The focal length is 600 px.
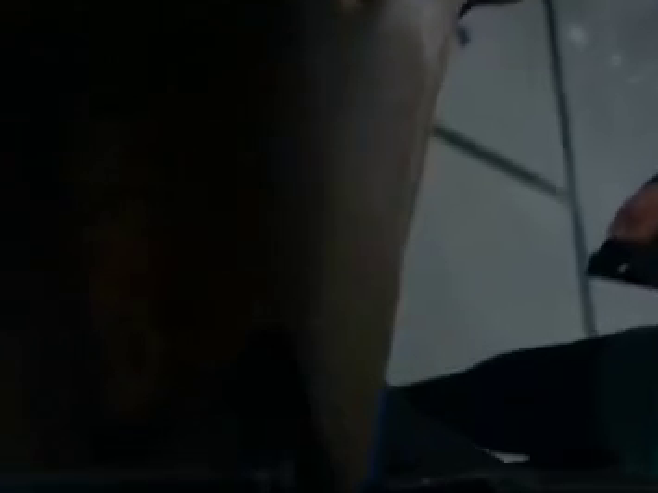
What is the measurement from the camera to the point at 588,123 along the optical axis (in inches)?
115.05

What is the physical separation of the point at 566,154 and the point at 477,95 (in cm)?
52.4

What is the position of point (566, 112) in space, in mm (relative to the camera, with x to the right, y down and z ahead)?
(1036, -596, 2844)

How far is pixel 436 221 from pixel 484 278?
0.26 m

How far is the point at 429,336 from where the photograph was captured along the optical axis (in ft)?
6.22

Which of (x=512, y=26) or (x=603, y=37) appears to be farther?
(x=603, y=37)

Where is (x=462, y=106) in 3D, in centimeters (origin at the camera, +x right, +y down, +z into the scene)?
(49.9, -53.6, 240.5)

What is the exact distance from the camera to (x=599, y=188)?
2787 millimetres

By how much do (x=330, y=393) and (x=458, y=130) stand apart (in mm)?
2349

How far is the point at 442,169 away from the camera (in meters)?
2.21

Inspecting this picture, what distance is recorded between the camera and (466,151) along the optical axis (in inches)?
91.35

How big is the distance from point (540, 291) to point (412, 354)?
27.94 inches

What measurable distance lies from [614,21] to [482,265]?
206.1 centimetres

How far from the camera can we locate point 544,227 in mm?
2449

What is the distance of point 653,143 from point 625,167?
0.37m

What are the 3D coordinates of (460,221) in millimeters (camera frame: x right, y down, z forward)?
(445, -86, 2170)

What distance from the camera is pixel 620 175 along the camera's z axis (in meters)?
2.93

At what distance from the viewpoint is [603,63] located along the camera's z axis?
320.4cm

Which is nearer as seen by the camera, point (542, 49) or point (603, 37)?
point (542, 49)

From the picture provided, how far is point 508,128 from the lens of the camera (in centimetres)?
253.4
